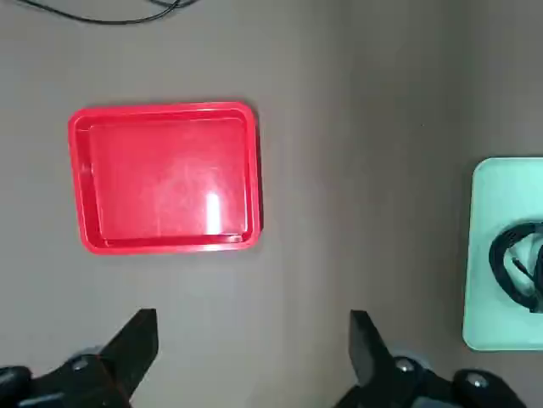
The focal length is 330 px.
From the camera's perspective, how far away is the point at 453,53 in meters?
0.58

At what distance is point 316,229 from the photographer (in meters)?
0.63

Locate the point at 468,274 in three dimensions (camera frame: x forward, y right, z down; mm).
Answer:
(636, 381, 127)

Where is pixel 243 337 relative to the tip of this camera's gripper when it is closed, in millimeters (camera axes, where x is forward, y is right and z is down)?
(498, -51, 205)

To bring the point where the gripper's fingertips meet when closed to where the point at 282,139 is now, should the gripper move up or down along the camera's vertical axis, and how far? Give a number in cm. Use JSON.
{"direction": "up", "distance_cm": 17.7}

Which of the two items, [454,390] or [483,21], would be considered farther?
[483,21]

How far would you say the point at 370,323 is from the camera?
0.12m

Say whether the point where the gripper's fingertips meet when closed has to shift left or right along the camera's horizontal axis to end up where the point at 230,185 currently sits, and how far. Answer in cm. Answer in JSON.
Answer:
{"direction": "left", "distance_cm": 7.1}

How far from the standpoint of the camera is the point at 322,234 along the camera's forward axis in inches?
24.69

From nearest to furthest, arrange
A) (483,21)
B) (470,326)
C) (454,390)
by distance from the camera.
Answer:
1. (454,390)
2. (483,21)
3. (470,326)

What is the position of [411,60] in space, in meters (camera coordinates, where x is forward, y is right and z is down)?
(0.587, 0.249, -0.265)

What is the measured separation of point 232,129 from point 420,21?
0.39m

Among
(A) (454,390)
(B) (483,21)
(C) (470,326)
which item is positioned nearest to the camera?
(A) (454,390)

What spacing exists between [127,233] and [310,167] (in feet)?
1.21

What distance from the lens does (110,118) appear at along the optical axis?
58.3cm

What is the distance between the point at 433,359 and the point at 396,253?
0.773 ft

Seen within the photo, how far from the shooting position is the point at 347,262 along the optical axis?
63.4 cm

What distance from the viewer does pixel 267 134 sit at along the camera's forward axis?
60.3cm

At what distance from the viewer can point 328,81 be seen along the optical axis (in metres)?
0.59

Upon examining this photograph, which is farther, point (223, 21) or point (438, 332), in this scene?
point (438, 332)

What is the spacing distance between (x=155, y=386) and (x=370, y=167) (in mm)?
612

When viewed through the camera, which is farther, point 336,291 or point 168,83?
point 336,291

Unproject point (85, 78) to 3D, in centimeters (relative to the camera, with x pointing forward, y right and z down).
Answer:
(59.1, -34.0, -23.5)

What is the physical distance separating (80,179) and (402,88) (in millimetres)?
603

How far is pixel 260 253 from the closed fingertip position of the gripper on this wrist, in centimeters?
47.8

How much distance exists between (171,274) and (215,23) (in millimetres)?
469

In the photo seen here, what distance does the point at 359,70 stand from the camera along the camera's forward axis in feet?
1.93
